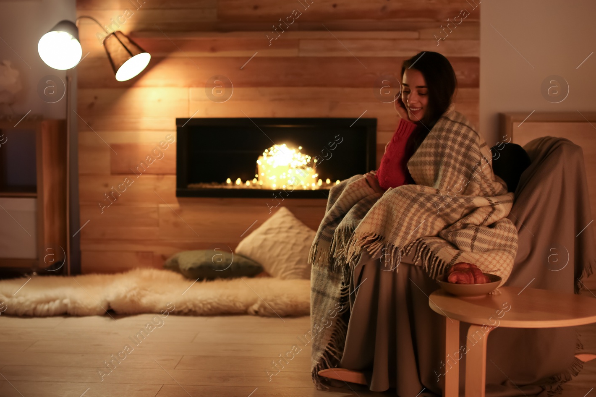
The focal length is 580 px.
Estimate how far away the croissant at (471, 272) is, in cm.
174.6
